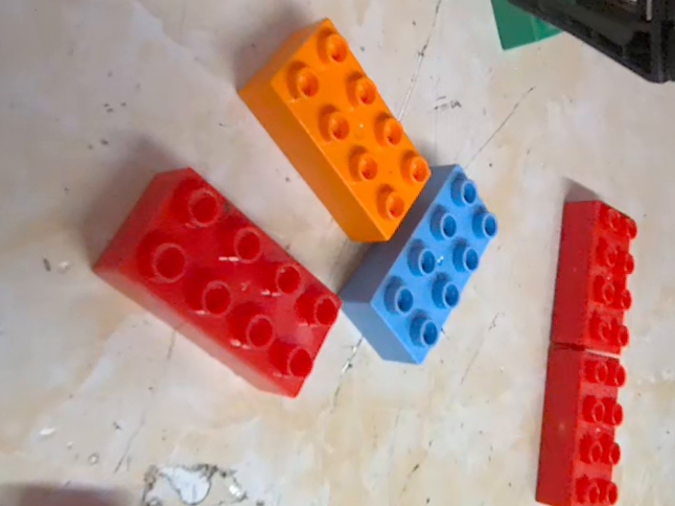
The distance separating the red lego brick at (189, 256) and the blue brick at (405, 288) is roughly 75 mm.
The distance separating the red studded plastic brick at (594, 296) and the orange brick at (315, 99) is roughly 167 mm.
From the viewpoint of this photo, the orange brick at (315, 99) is 215 mm away.
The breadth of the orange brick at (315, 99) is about 35 mm.
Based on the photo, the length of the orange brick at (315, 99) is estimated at 64 mm.
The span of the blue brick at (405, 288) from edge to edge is 32 mm.
